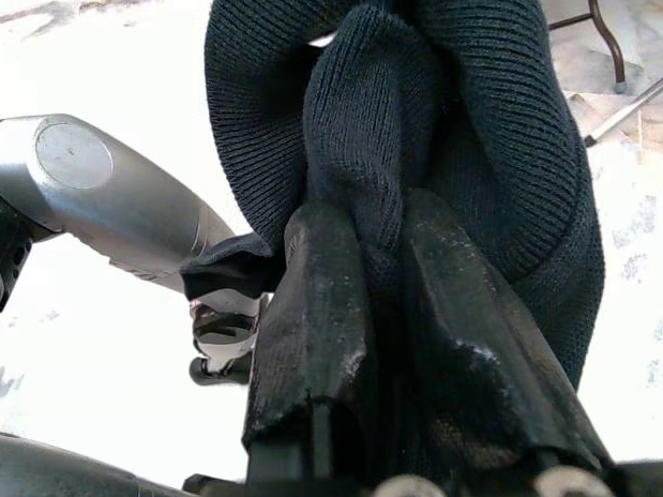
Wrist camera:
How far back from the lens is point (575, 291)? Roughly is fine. Approximately 3 inches
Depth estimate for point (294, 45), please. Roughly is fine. Approximately 3 inches
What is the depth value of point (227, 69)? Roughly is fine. Approximately 3 inches
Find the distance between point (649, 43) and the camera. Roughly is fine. Approximately 46 inches
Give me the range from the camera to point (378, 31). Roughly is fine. Approximately 3 inches
